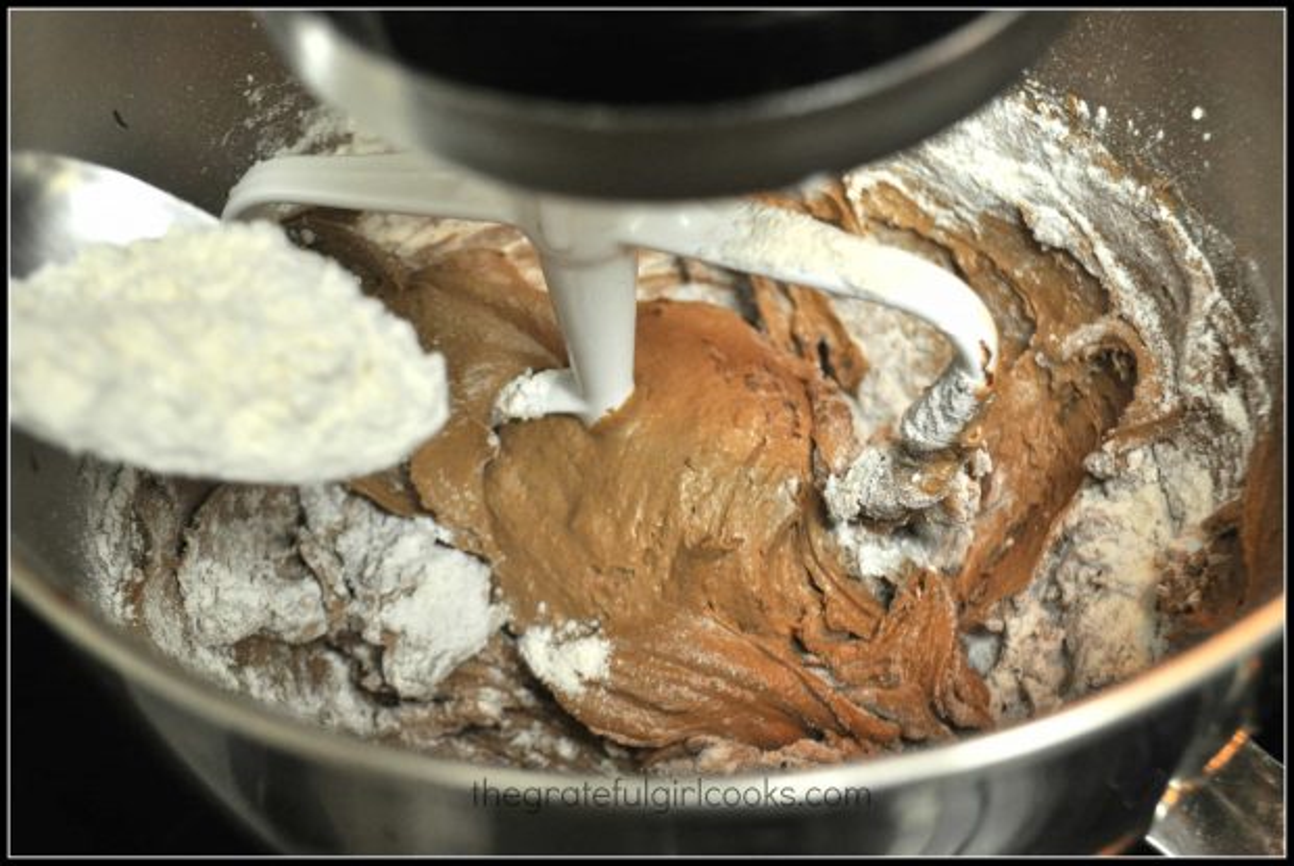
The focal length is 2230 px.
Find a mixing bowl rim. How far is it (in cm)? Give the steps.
Pixel: (794, 779)
Edge pixels: (11, 581), (1253, 654)
Apparent size = sqrt((1253 - 11)^2 + (654 - 581)^2) = 1244 px
Real size ≈ 20.0 cm
Distance = focal length * real size / apparent size = 2230 * 20.0 / 1244 = 35.9 cm
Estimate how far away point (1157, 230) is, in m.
0.490
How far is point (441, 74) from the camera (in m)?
0.318
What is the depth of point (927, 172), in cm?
52.3
